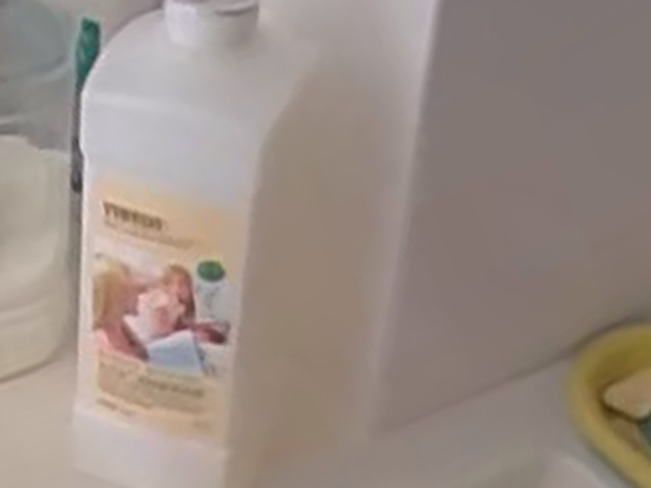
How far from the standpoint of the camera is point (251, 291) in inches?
24.12

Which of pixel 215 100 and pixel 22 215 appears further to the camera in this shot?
pixel 22 215

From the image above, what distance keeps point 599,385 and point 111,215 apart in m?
0.286

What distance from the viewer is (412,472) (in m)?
0.721

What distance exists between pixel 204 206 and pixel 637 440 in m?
0.277

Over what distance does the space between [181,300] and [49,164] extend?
5.16 inches

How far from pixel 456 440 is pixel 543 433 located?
1.62 inches

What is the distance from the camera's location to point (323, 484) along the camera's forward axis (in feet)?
2.302

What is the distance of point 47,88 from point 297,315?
0.144 meters

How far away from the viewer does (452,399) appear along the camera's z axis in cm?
74.9

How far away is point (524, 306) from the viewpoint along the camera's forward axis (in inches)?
29.36

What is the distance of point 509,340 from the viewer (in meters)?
0.754

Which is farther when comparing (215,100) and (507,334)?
(507,334)

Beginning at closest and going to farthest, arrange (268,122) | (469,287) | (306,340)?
1. (268,122)
2. (306,340)
3. (469,287)

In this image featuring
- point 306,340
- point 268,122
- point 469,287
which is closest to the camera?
point 268,122

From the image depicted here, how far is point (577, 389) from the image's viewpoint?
75.2 cm

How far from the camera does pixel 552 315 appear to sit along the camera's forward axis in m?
0.754

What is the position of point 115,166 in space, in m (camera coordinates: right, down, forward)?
(-0.080, -0.030, 0.578)

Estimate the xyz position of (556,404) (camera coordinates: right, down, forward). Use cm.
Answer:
(11.1, 7.7, 74.5)

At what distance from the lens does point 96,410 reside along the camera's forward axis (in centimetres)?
65.0

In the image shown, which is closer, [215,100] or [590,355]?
[215,100]

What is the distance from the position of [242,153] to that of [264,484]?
0.625 feet

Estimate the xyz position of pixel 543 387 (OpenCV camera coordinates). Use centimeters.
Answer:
(10.7, 7.0, 75.7)
